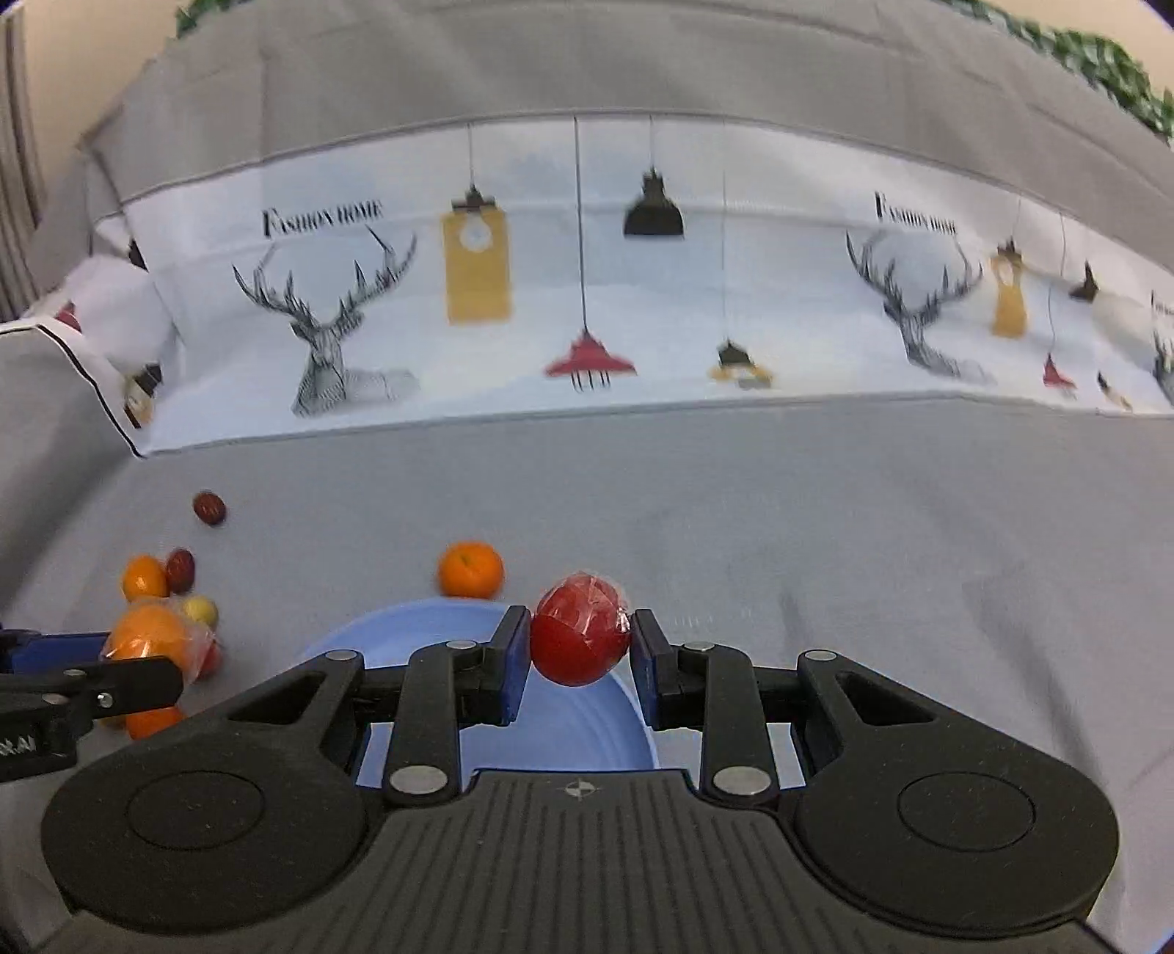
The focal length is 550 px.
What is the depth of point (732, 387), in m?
0.463
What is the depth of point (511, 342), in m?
0.495
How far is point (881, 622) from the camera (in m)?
0.291
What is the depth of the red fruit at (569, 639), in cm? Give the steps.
Physical size ≈ 2.9 cm
Opposite edges: (538, 671), (617, 592)
Size in pixels = sqrt((617 - 538)^2 + (671 - 592)^2) = 112 px
Depth = focal length * physical size / size in pixels = 550 * 2.9 / 112 = 14.2 cm
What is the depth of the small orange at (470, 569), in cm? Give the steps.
Physical size ≈ 3.9 cm
Opposite edges: (437, 569), (503, 569)
Size in pixels = 503 - 437 = 66 px
Depth = focal length * physical size / size in pixels = 550 * 3.9 / 66 = 32.5 cm
